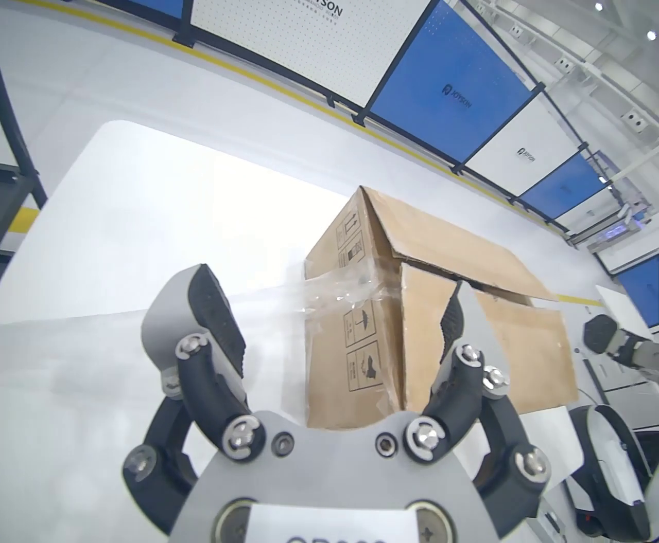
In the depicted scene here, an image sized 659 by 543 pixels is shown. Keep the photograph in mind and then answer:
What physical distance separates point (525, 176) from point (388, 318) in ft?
13.11

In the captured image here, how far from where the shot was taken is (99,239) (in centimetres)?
26.4

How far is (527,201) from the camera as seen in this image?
3.51 metres

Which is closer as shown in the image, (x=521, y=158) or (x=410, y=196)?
(x=410, y=196)

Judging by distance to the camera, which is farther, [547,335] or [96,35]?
[96,35]

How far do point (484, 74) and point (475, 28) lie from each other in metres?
0.40

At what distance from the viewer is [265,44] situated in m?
1.70

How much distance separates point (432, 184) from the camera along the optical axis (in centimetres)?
241.3

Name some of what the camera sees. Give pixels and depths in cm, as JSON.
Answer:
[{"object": "brown rectangular cardboard box", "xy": [355, 360], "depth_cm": 22.0}]

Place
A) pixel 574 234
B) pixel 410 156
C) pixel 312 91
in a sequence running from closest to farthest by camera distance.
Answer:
pixel 312 91 < pixel 410 156 < pixel 574 234

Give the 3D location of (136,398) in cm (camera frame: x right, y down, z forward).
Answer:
(-18.4, 11.8, 21.7)

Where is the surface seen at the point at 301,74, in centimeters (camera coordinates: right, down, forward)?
(-26.9, -158.0, 191.0)

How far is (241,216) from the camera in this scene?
0.38m

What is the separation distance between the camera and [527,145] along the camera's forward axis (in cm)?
266.8

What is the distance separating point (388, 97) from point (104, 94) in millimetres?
2034

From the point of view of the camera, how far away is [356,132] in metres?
2.15

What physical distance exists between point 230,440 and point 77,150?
1406 mm

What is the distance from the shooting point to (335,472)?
52 millimetres
